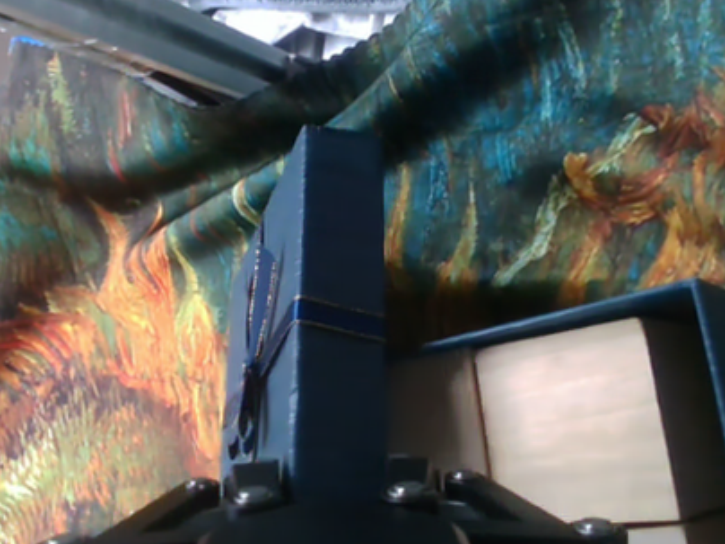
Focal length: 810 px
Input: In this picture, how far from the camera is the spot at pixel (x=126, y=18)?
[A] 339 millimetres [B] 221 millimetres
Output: A
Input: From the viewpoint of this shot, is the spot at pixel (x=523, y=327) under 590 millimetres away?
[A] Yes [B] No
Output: A
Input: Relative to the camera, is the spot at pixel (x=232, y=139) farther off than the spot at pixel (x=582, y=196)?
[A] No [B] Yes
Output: B
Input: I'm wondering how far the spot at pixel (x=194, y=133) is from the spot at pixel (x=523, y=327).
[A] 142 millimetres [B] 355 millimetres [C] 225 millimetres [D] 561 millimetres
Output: C
